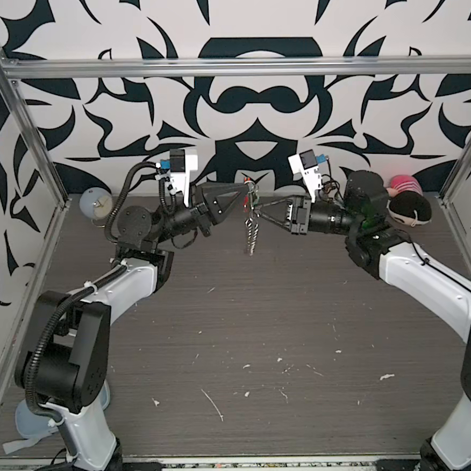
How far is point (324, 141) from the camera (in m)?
1.155
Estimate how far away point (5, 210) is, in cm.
100.5
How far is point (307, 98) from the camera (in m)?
1.054
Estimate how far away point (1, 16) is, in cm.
88.9
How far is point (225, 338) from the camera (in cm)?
95.0
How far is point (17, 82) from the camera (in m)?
0.993
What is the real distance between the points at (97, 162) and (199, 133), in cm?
31.8
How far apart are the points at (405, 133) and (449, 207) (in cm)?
32.3
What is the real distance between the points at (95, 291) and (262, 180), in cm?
79.5
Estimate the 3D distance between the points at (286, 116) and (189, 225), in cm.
52.3
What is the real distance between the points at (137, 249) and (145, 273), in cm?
4.6
